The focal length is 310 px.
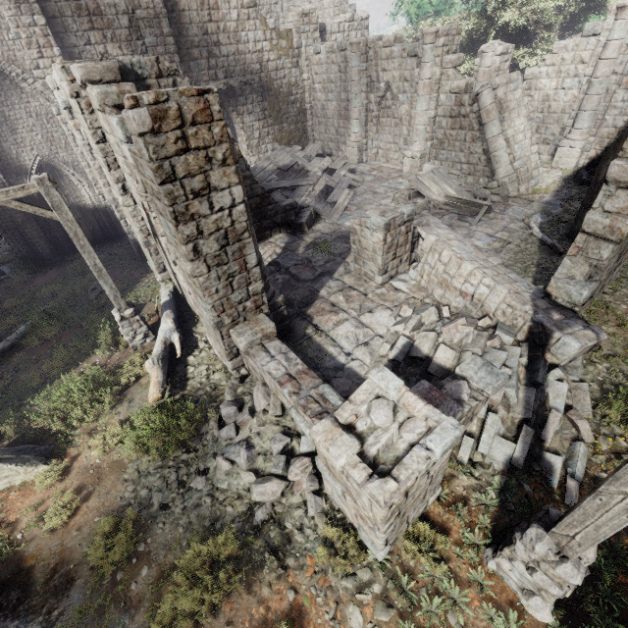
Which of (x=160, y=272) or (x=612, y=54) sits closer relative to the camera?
(x=160, y=272)

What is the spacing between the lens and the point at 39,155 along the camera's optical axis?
14.7 m

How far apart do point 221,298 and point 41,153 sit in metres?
15.6

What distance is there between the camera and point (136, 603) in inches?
177

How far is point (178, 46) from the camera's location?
53.0 ft

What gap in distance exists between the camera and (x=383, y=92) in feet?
56.1

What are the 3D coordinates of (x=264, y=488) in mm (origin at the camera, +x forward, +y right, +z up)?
(5242, -827, -2908)

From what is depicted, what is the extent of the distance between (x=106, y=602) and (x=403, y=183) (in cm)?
1781

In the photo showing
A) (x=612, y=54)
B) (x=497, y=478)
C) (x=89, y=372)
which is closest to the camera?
(x=497, y=478)

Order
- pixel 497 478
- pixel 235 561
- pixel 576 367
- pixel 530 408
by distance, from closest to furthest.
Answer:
pixel 235 561, pixel 497 478, pixel 530 408, pixel 576 367

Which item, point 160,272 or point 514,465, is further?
point 160,272

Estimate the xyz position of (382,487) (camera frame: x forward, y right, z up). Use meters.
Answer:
(3.54, 0.77, -1.95)

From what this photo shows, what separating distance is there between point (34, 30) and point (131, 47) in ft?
12.1

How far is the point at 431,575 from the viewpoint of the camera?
14.2 feet

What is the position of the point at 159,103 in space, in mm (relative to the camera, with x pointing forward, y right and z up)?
(4336, -2134, 2906)

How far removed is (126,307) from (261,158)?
442 inches

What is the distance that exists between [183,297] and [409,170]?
44.7ft

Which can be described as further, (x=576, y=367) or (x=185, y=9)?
(x=185, y=9)

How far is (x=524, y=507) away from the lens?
15.7 ft

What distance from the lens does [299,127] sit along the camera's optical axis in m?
22.2

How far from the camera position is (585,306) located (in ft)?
24.9

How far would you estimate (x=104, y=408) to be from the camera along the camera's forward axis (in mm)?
7375

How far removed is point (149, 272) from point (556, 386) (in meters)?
14.4
